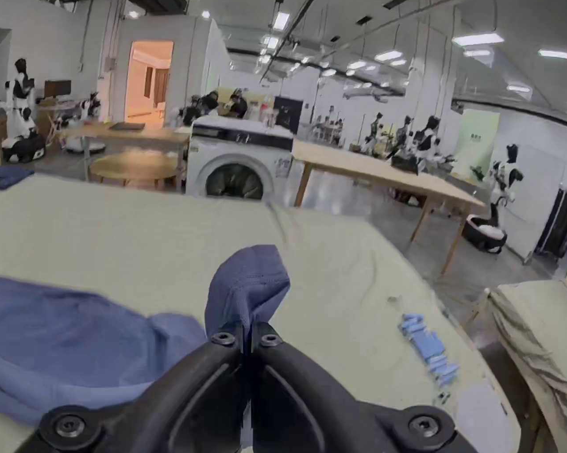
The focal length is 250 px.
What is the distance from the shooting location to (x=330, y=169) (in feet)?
4.637

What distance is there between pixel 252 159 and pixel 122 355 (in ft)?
3.946

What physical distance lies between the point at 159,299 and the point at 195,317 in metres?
0.091

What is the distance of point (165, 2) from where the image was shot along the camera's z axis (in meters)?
3.456

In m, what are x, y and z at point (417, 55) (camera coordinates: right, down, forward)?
(3.709, -4.355, 5.063)

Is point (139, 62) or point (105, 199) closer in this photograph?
point (105, 199)

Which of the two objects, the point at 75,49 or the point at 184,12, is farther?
the point at 184,12

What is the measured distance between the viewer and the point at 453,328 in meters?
0.594

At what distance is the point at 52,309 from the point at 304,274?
61.1cm

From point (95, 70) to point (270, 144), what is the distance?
5634 mm

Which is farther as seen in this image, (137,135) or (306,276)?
(137,135)

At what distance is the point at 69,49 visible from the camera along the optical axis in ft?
10.234

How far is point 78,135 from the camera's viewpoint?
115.3 cm

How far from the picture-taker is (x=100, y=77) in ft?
13.120

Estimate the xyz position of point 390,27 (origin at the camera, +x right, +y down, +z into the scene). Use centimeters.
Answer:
(345.9, -578.6, 554.8)

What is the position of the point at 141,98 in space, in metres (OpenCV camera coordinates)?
(-3.637, -3.391, 5.307)

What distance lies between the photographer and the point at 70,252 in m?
0.492

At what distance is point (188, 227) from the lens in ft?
2.496

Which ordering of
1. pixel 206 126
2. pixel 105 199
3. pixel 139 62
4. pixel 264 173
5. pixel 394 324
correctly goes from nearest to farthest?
pixel 394 324
pixel 105 199
pixel 206 126
pixel 264 173
pixel 139 62

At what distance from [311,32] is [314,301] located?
939.1cm

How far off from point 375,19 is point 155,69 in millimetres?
7316

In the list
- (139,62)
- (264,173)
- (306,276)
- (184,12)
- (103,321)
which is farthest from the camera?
(139,62)

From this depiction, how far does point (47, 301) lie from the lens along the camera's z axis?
0.331 m
